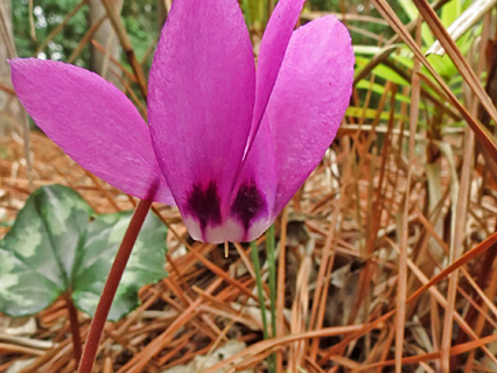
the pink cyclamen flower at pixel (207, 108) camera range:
5.3 centimeters
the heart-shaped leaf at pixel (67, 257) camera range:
11.2 centimeters
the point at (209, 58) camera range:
5.1 centimeters
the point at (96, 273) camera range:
10.8 centimeters
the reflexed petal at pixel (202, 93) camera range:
5.2 centimeters
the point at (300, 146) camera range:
5.8 centimeters
